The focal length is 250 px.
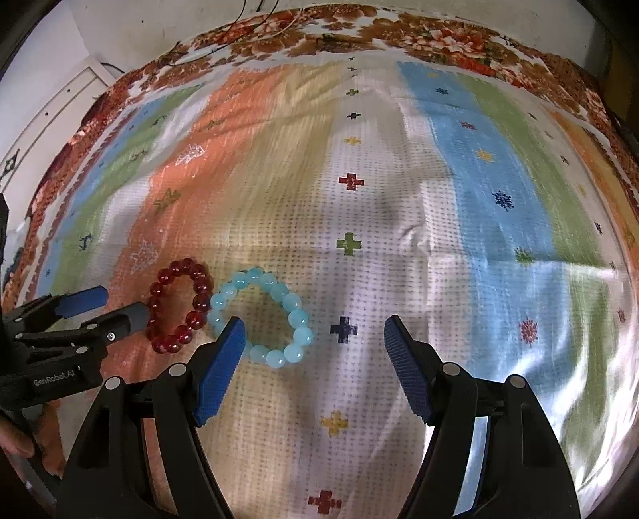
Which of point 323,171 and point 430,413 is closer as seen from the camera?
point 430,413

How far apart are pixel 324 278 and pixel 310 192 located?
0.074 metres

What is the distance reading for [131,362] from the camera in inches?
5.70

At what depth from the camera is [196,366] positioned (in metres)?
0.076

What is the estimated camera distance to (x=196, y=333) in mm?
152

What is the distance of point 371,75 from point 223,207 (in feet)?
1.005

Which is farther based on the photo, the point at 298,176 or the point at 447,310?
the point at 298,176

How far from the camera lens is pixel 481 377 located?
118 mm

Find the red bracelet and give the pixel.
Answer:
(160, 286)

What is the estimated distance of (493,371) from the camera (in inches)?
4.64

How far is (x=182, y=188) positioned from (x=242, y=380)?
199mm

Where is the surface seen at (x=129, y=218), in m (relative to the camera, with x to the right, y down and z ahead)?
(-0.218, -0.050, 0.218)

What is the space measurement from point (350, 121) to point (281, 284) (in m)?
0.191

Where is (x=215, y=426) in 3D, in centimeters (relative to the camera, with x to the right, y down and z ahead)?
(-6.7, 10.7, 12.3)

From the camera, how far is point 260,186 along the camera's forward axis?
0.203 m

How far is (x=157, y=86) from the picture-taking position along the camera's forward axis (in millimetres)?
448

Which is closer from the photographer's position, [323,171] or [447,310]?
[447,310]

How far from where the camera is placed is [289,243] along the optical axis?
17.1cm

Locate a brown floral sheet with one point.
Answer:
[359, 31]
